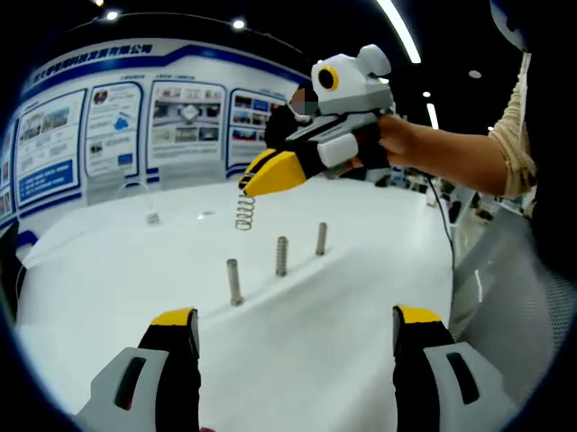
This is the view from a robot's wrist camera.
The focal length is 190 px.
1. how far away is pixel (131,211) from the camera in this shot
[mm]
508 millimetres
2. Need the closer of pixel (433,245) and pixel (315,173) to the camera.
Pixel (315,173)
3. So how far away from us is pixel (259,252) in this picture? [mm]
331 millimetres
